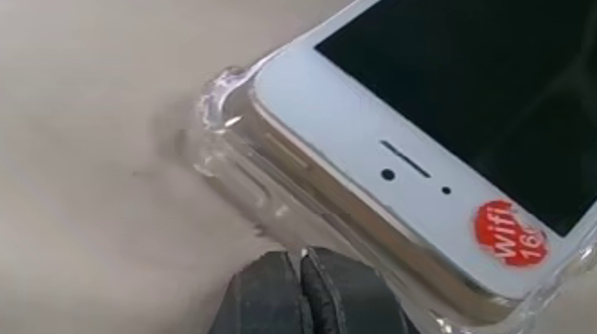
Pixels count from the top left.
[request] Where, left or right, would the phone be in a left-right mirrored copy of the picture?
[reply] left
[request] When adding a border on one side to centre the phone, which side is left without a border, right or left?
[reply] left
